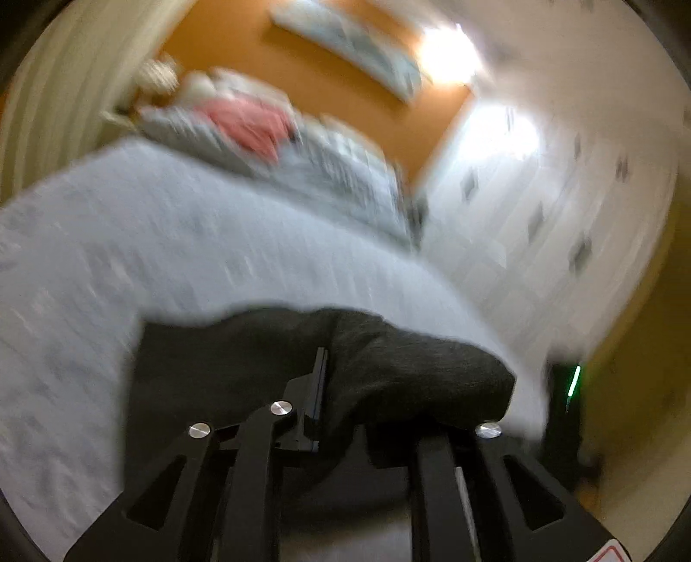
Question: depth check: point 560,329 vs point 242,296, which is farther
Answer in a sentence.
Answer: Between point 560,329 and point 242,296, the greater distance from the camera belongs to point 560,329.

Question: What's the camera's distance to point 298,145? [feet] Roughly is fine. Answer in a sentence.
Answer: The camera depth at point 298,145 is 4 ft.

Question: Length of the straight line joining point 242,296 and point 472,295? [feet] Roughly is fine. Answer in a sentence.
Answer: The vector from point 242,296 to point 472,295 has a length of 6 ft.

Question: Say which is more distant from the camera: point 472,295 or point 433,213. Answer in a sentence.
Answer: Between point 472,295 and point 433,213, the more distant from the lens is point 433,213.

